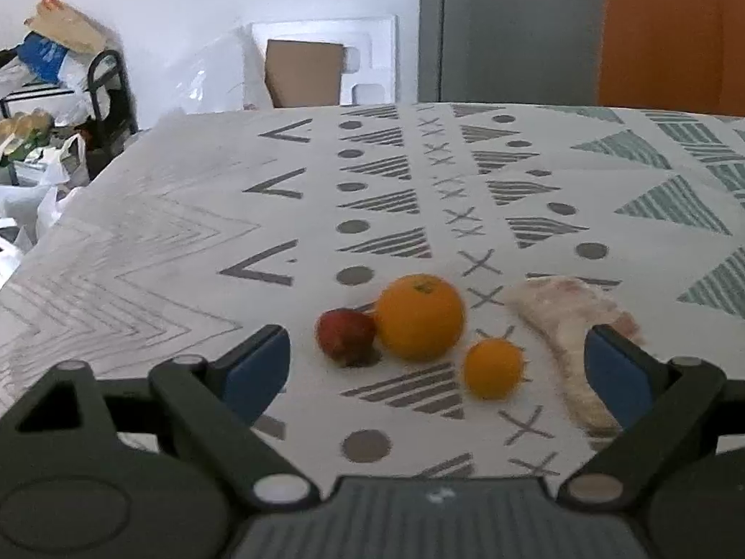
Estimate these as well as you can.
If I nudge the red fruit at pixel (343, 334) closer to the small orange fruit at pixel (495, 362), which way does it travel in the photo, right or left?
Right
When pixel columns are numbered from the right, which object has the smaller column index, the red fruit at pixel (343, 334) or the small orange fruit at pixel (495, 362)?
The small orange fruit
